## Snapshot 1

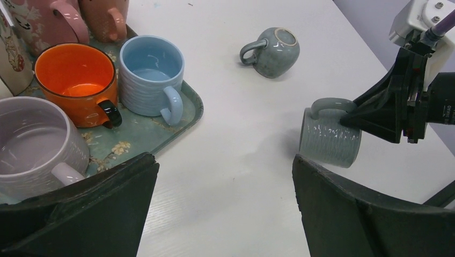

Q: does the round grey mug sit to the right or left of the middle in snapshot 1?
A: left
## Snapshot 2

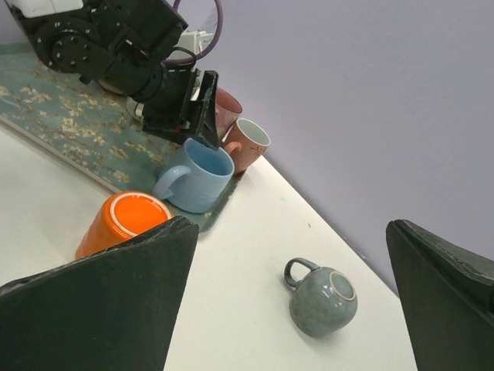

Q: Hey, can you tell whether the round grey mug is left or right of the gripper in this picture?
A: right
